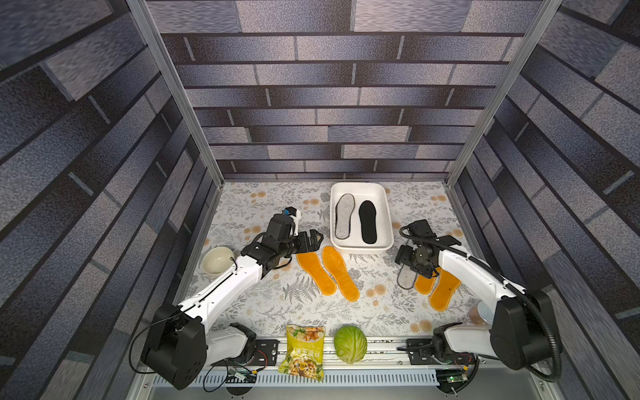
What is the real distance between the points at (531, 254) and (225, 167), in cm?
128.8
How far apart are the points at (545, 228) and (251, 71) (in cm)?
109.2
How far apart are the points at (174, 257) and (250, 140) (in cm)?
56.9
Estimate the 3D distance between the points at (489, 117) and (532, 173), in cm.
31.7
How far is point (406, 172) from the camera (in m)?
1.237
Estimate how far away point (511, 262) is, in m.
0.867
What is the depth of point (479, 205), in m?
1.050
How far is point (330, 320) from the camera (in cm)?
82.0
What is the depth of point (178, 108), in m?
0.928
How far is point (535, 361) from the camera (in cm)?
42.4
